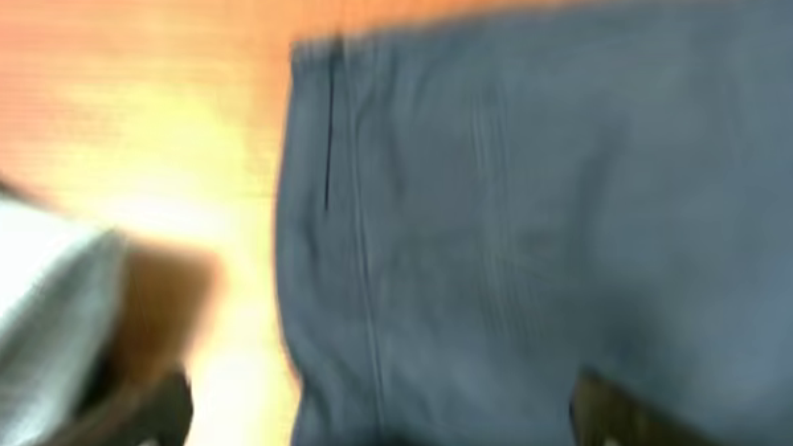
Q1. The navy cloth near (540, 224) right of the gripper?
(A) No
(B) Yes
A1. B

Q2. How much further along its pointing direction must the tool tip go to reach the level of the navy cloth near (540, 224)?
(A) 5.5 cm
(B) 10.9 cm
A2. B

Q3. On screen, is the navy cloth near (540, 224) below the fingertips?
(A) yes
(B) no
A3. B

